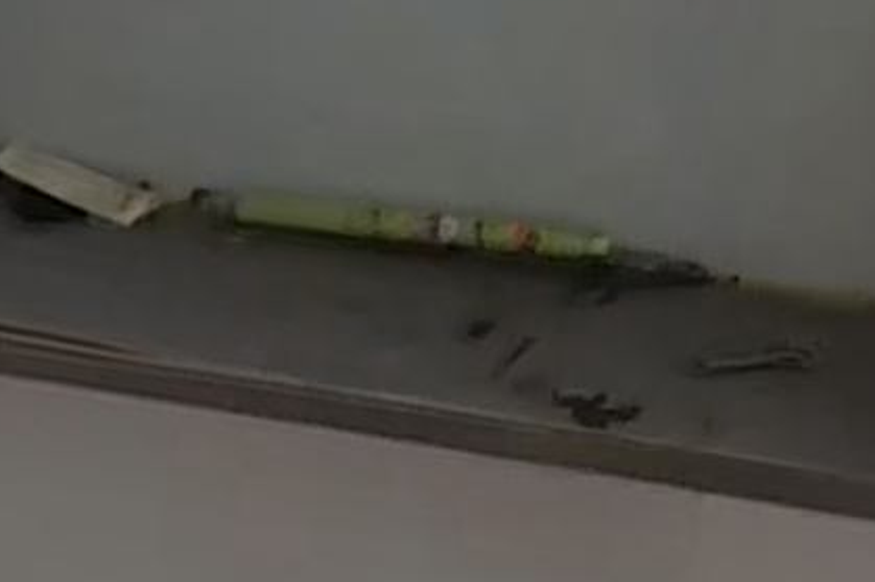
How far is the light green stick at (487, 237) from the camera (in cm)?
47.5
